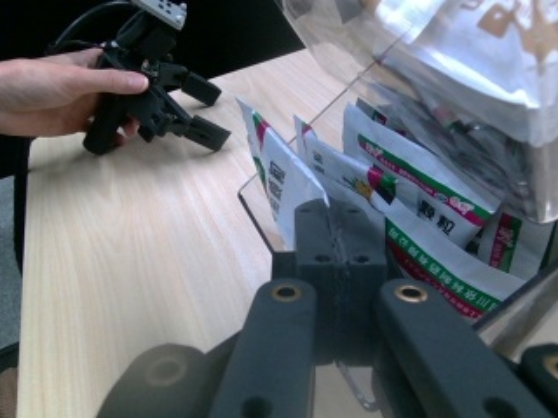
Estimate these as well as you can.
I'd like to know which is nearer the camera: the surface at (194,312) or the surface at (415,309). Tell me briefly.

The surface at (415,309) is in front.

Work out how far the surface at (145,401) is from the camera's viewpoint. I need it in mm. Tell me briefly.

About 50 mm.

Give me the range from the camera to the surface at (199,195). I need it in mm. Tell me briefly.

Maybe 339 mm.

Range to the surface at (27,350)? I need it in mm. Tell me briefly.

About 252 mm from the camera.

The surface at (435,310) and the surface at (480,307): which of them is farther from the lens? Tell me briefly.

the surface at (480,307)

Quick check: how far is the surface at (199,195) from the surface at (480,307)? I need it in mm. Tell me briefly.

Estimated: 255 mm.

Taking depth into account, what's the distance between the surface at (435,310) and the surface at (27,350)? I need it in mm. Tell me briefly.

It's about 277 mm.

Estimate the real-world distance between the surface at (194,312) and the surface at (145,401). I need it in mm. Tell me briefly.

Approximately 210 mm.

